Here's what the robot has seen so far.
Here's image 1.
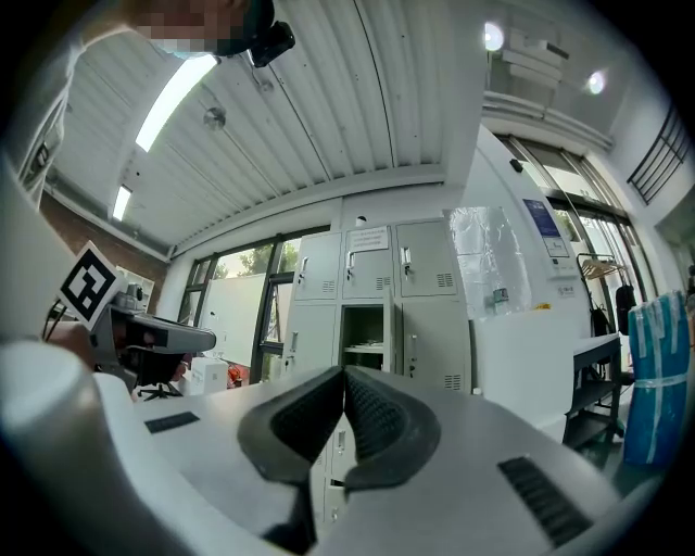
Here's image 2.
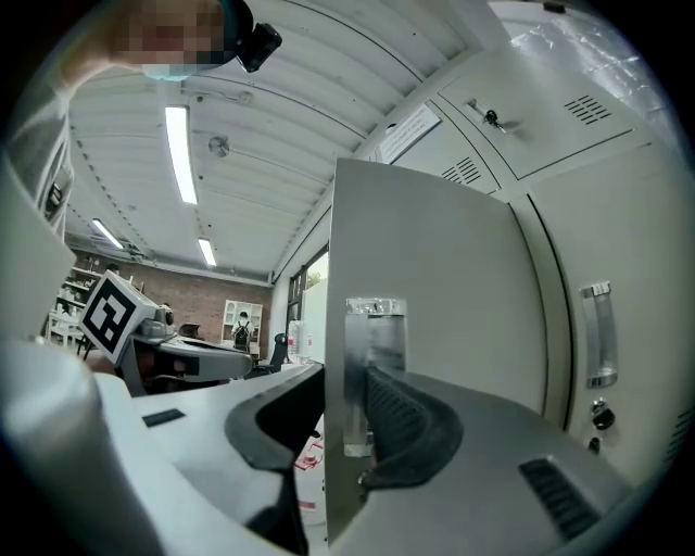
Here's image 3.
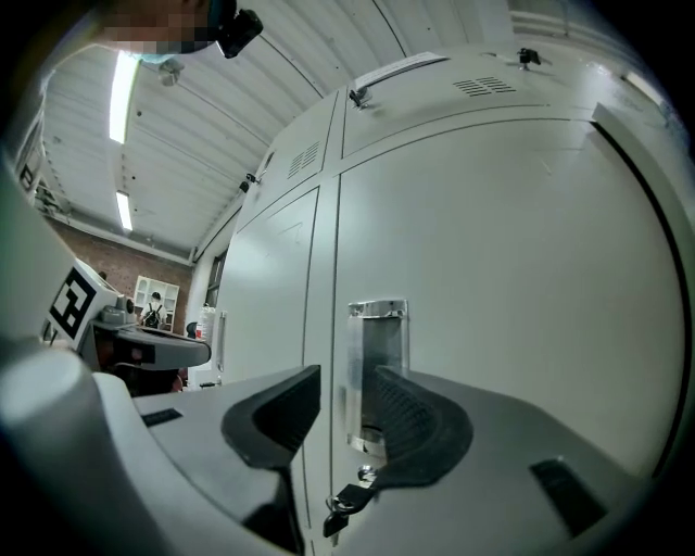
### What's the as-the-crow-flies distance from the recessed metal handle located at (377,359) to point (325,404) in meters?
0.05

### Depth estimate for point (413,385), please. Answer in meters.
0.07

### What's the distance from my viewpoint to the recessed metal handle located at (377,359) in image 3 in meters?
0.11

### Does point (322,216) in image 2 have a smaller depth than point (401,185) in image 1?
no

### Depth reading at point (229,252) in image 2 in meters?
3.15

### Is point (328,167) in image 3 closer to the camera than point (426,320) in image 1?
yes

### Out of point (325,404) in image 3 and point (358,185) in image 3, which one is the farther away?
point (358,185) in image 3

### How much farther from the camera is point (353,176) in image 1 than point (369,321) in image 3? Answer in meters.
1.51

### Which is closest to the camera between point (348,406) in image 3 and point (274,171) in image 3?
point (348,406) in image 3

